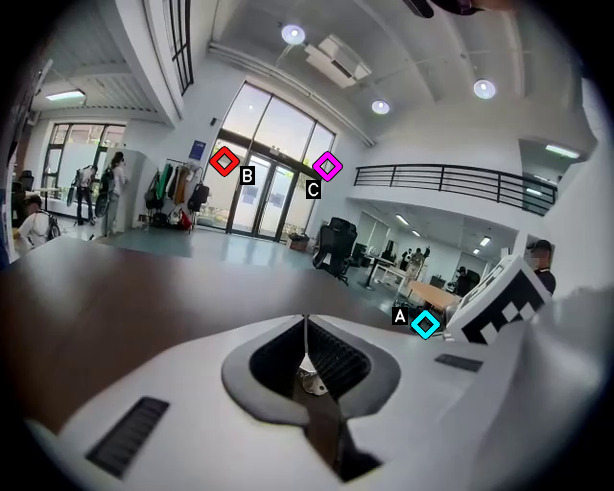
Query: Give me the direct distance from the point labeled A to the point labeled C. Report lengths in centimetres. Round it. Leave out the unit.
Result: 520
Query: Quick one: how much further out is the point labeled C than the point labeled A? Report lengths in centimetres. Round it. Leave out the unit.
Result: 241
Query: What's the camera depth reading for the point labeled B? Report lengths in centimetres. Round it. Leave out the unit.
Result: 318
